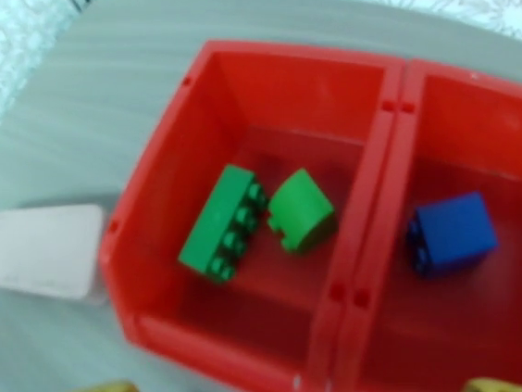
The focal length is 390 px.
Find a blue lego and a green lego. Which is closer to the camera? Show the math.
Blue lego: pixel (452, 234), depth ~ 18.8 cm
Green lego: pixel (225, 224), depth ~ 21.3 cm
Compare the depths: 18.8 < 21.3
Answer: blue lego
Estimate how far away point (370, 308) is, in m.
0.138
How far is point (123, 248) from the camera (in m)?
0.176
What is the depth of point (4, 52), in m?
0.377
